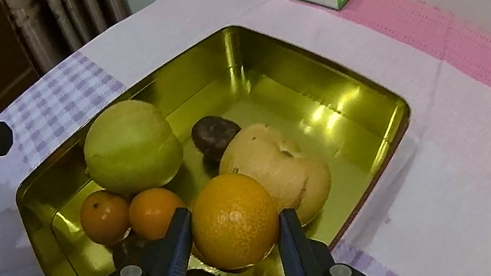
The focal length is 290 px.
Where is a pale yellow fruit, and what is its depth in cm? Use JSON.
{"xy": [297, 178], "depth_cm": 14.3}
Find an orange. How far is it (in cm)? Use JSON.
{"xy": [234, 219], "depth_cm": 10.4}
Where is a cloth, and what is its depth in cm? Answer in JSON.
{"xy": [475, 161], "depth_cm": 18.6}
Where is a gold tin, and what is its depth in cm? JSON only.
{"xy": [247, 77], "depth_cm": 27.5}
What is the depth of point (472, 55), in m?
0.266
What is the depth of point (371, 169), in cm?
19.8
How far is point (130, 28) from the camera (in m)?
0.376
